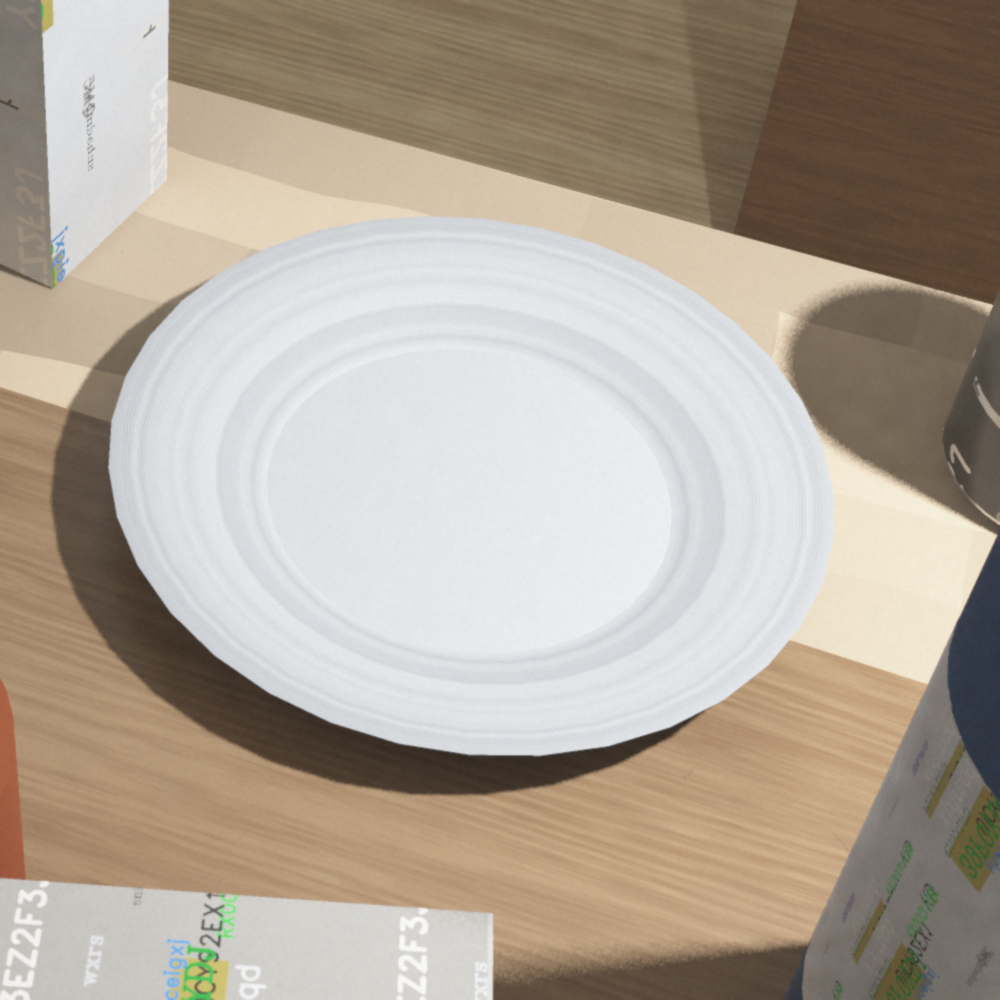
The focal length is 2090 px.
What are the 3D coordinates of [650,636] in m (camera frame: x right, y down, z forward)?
(0.041, 0.037, 0.574)

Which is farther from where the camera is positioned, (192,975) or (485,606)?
(485,606)

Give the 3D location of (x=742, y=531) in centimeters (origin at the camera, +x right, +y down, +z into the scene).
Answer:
(7.0, 0.9, 60.1)

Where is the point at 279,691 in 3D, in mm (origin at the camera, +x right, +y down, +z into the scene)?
(-56, 49, 532)

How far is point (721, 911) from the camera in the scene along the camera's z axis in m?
0.529

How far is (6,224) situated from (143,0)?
80 mm

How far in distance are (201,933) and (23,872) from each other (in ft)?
0.559

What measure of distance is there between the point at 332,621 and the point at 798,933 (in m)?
0.148

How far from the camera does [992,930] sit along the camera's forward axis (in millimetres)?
385

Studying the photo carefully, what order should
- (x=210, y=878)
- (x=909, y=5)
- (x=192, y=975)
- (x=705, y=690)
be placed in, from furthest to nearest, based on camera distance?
(x=909, y=5) → (x=705, y=690) → (x=210, y=878) → (x=192, y=975)

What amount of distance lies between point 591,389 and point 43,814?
217 mm

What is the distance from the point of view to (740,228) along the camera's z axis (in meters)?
1.849

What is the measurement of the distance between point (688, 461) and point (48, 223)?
205 millimetres

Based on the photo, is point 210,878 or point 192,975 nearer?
point 192,975

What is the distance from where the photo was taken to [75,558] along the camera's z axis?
0.578m

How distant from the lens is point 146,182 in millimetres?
677

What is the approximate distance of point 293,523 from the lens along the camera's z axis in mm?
591

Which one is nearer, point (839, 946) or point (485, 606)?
point (839, 946)

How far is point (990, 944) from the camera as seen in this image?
1.272 ft

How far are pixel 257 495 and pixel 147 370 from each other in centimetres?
4.9

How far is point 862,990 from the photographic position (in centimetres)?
43.3

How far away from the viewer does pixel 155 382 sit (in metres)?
0.602

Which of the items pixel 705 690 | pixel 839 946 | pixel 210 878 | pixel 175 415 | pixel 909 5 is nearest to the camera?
pixel 839 946
